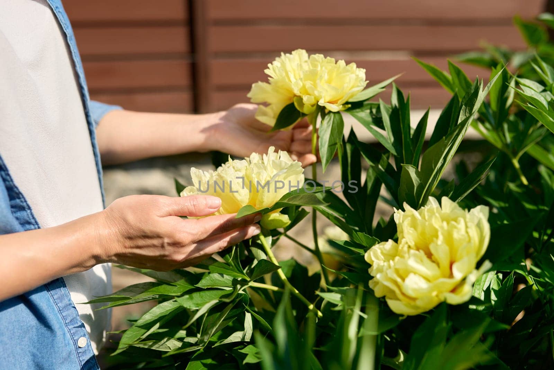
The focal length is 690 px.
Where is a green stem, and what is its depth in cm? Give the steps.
Pixel: (314, 212)
Opposite edges: (312, 114), (325, 284)
Apparent span = √((325 − 312)² + (284 − 114)²) = 170 px
Physical span ≈ 21.0 cm
Distance from the camera = focal length × physical span / apparent span = 690 × 21.0 / 170 = 85.2 cm
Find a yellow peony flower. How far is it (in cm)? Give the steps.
Pixel: (431, 257)
Opposite edges: (376, 295), (487, 210)
Apparent span = √((487 − 376)² + (295 − 210)²) = 140 px
Physical span ≈ 13.3 cm
Distance from the camera = focal length × physical span / apparent span = 690 × 13.3 / 140 = 65.5 cm
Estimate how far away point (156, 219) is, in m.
0.745
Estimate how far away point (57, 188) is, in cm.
85.0
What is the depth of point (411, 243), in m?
0.675
